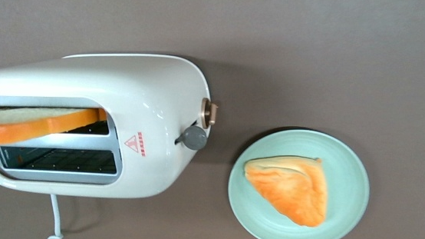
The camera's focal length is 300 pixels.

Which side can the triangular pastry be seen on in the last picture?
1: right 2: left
1: right
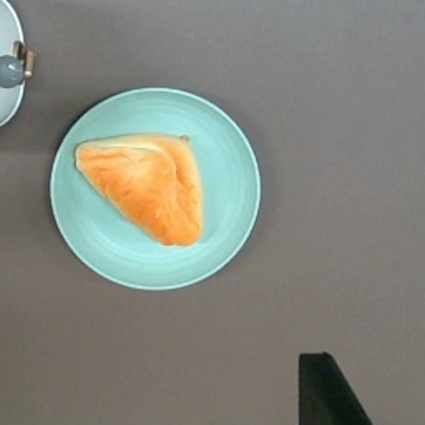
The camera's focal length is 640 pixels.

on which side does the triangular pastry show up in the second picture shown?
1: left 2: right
1: left
